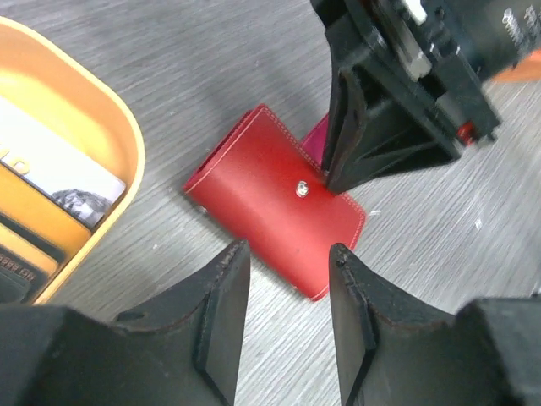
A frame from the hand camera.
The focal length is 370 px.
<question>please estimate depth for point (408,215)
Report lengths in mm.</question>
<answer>285 mm.</answer>
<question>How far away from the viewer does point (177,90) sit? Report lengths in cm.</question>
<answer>22 cm.</answer>
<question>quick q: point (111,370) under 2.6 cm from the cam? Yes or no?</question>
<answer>No.</answer>
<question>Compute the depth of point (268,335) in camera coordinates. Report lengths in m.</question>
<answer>0.22 m.</answer>
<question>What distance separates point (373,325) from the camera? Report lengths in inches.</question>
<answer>3 in.</answer>
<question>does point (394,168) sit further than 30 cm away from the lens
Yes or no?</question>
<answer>No.</answer>
